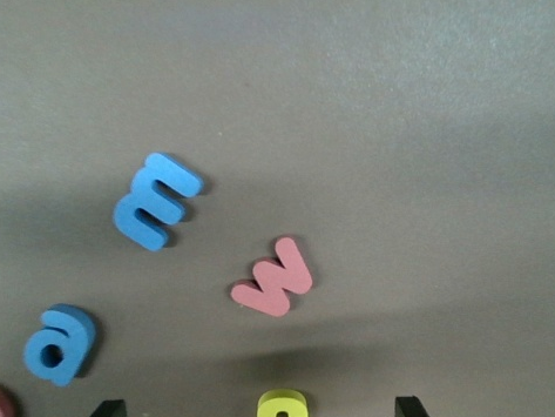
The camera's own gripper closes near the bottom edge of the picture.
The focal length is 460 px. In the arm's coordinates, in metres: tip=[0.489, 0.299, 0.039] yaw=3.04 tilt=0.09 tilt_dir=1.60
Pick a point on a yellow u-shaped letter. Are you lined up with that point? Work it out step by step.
Yellow u-shaped letter: pixel (275, 402)
Spot straight below the gripper: (266, 349)
Gap right in the image: about 0.003 m
Gap up in the image: about -0.023 m
Image right, in the arm's axes = (cos(yaw), sin(yaw)) = (cos(3.04), sin(3.04)) = (-0.995, 0.101)
Image up, in the arm's axes = (-sin(yaw), cos(yaw)) = (-0.101, -0.995)
Move = gap right * image right + gap up * image up = 0.003 * (-0.995, 0.101) + (-0.023) * (-0.101, -0.995) = (-0.001, 0.023) m
New position = tip + move = (0.489, 0.299) + (-0.001, 0.023) = (0.488, 0.322) m
Distance to move = sqrt((-0.001)^2 + 0.023^2) = 0.023 m
Lined up (within 0.02 m)? 0.023 >= 0.02, so no
